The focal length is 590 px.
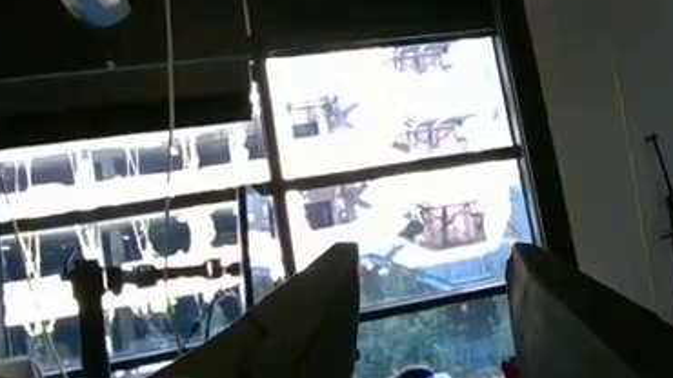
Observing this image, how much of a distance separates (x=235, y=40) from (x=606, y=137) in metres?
2.375

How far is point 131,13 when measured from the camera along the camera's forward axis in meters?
3.500

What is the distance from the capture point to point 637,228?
136.88 inches

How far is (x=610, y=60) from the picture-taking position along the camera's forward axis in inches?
138.50

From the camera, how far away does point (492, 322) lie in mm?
3796

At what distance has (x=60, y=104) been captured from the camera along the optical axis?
3.419m

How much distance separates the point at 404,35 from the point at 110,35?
1785 millimetres

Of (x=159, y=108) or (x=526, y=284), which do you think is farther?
(x=159, y=108)

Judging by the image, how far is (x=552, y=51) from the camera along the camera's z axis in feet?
11.588

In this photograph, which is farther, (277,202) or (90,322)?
(277,202)

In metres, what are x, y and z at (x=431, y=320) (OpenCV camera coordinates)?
(0.609, 0.832, 3.735)

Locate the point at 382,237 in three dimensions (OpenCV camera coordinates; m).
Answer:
(0.300, 0.303, 3.754)

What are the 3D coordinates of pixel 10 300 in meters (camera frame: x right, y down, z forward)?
(-1.748, 0.597, 3.331)

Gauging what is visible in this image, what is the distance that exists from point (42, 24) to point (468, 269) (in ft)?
9.650

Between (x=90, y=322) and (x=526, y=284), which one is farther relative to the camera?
(x=90, y=322)

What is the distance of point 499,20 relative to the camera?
0.835m

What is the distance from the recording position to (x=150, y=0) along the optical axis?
3.522 metres

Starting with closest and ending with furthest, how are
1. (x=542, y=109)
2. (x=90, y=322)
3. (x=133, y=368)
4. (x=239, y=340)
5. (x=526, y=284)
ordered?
(x=239, y=340), (x=526, y=284), (x=542, y=109), (x=90, y=322), (x=133, y=368)

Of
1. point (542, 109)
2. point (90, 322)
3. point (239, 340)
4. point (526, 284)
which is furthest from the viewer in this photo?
point (90, 322)

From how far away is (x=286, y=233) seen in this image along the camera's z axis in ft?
11.953

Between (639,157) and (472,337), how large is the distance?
60.78 inches

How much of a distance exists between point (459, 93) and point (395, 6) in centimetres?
71.6

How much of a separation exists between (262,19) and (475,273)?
212.0 cm
